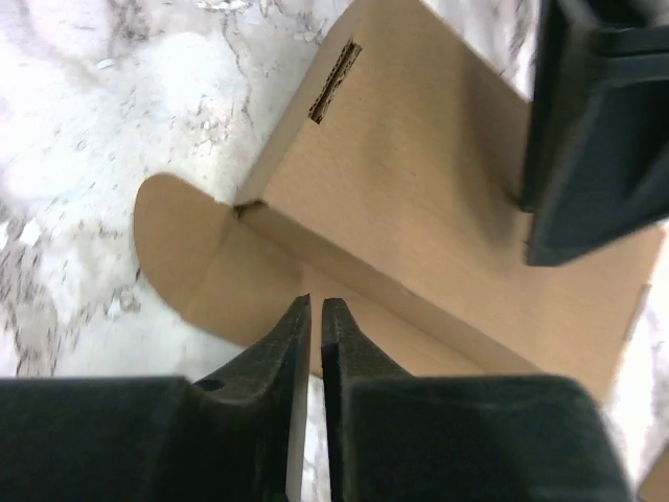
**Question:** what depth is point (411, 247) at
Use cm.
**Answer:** About 14.1 centimetres.

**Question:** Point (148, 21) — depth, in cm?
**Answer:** About 15.5 centimetres.

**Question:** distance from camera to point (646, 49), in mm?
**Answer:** About 74 millimetres.

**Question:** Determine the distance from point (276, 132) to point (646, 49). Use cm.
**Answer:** About 12.3 centimetres.

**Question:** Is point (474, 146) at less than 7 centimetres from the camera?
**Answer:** Nope.

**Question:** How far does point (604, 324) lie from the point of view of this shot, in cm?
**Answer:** About 18.1 centimetres.

